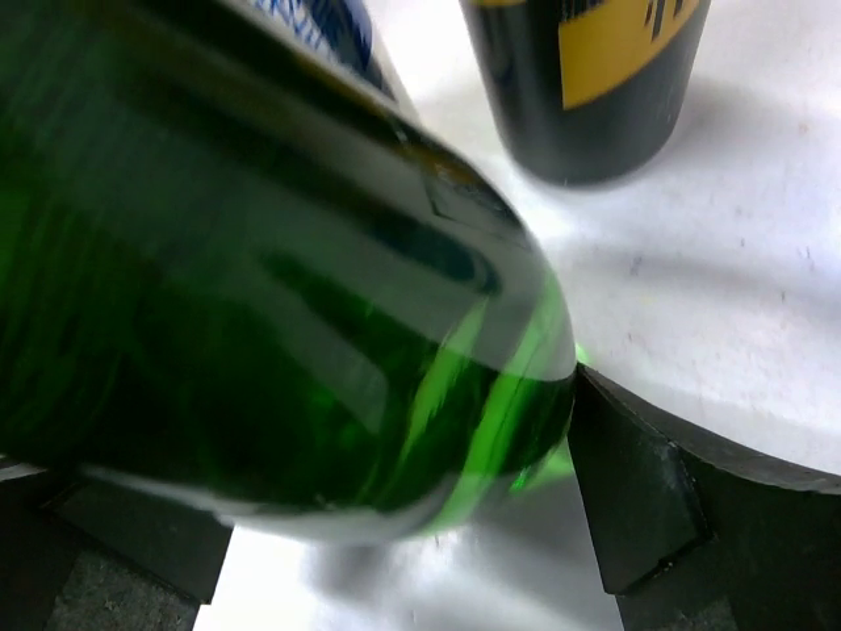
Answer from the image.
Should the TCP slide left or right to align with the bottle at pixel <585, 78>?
Right.
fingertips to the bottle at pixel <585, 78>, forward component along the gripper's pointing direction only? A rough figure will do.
About 3 cm.
